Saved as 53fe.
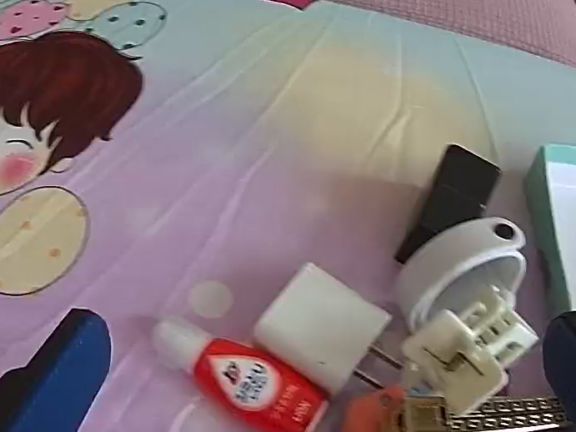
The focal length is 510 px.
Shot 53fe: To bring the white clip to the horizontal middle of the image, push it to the left.
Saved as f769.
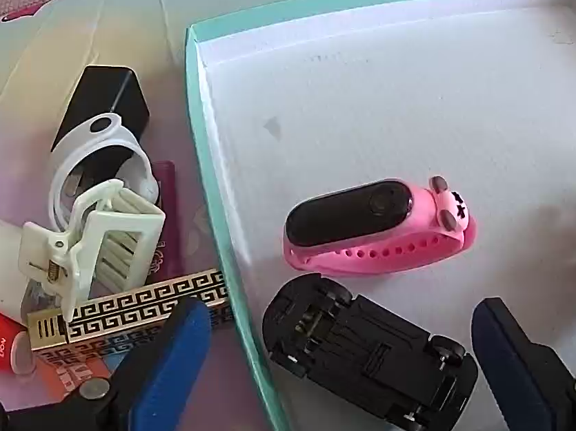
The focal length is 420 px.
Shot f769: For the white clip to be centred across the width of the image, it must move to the right.
